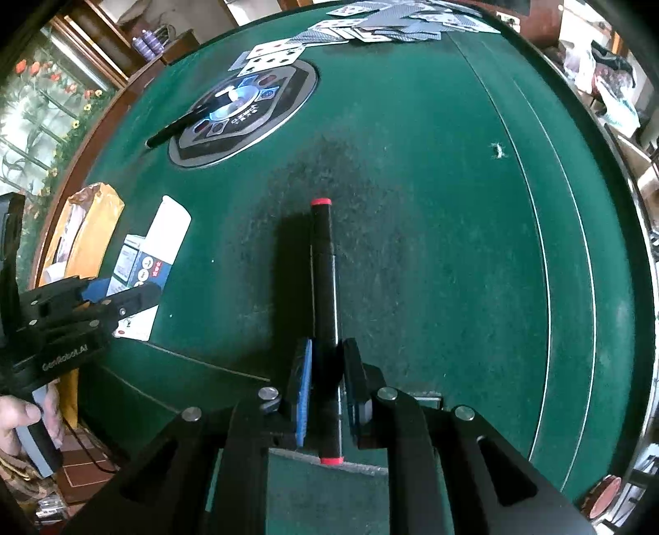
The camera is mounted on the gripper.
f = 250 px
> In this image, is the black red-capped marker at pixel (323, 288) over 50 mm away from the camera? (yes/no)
yes
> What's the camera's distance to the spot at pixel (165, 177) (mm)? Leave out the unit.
218
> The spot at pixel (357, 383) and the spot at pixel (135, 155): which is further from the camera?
spot at pixel (135, 155)
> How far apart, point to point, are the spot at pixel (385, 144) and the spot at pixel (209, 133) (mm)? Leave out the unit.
184
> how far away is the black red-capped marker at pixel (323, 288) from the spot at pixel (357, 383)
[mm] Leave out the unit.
55
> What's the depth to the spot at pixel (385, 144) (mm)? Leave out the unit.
157
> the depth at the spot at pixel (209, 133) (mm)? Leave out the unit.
215
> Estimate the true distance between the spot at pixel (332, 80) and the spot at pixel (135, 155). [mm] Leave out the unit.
301
